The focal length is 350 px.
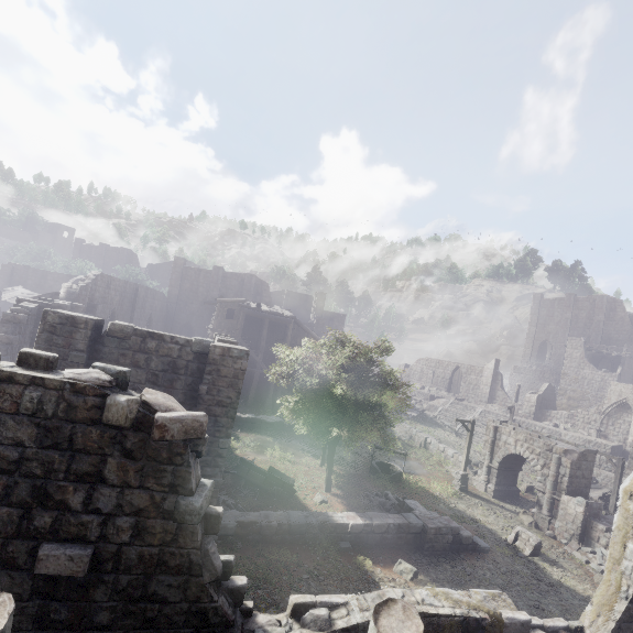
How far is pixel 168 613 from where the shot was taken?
519cm

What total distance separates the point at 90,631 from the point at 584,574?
1992cm

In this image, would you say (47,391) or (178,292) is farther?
(178,292)

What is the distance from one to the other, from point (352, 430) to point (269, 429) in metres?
12.7

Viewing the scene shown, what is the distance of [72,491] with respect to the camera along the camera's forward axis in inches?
193

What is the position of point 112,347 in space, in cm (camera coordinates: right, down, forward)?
(-630, 100, 1091)

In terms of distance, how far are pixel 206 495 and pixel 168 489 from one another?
58 centimetres

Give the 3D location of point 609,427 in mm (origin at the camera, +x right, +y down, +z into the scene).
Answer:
(29317, 11277, 34603)

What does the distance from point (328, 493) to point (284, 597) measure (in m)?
8.34

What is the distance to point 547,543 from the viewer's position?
18.0 meters

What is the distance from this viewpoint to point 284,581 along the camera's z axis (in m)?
10.5

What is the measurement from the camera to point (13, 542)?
4.72m

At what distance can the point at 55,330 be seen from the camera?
10188mm

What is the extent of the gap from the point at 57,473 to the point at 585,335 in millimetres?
67363

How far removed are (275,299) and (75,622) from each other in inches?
2043

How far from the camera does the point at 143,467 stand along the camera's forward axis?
5.12 m

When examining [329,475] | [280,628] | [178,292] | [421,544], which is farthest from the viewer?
[178,292]

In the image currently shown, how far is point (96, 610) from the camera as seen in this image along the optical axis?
494 centimetres

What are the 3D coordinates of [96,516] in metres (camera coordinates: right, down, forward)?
(-3.17, 2.91, 4.98)

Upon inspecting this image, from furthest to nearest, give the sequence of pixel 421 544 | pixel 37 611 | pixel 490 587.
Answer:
pixel 421 544 → pixel 490 587 → pixel 37 611

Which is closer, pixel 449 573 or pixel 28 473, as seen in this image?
pixel 28 473

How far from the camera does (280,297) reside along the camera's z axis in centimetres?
5634

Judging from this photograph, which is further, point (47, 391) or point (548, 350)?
point (548, 350)
